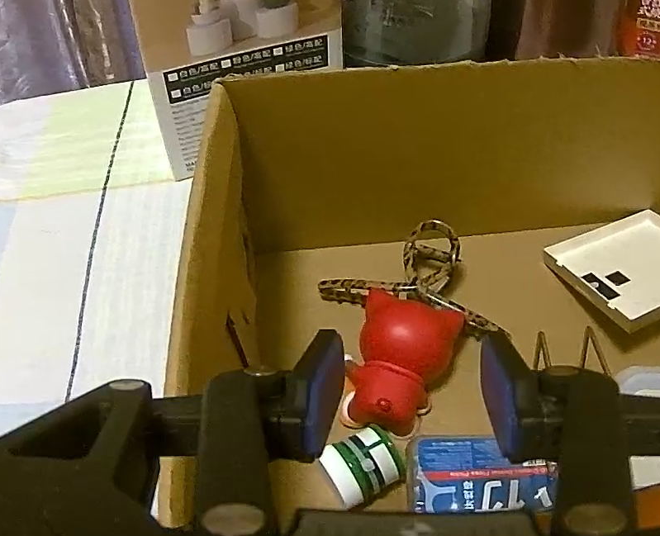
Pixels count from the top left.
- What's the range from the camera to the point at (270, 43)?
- 37.0 cm.
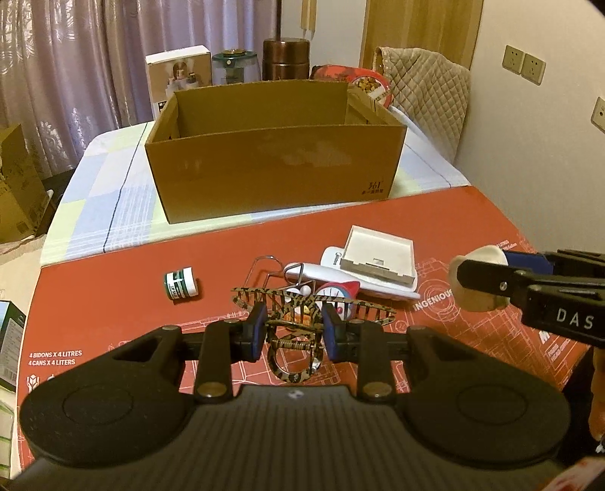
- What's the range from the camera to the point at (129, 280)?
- 30.3 cm.
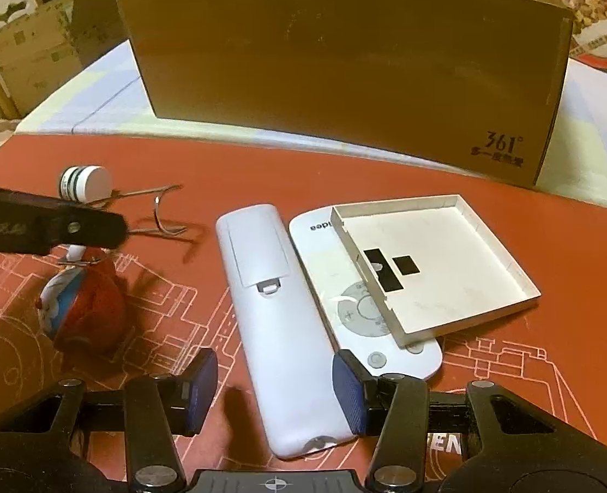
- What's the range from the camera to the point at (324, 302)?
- 18.9 cm.
